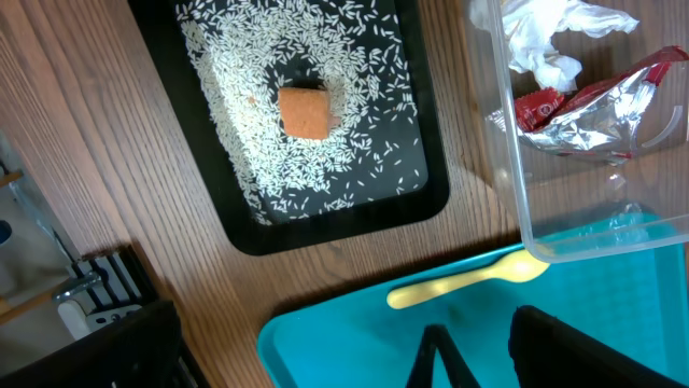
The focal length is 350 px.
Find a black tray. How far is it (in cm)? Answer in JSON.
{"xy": [335, 224], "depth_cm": 31.2}
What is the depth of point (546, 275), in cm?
33.4
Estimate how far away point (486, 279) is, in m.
0.335
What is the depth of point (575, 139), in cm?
25.5
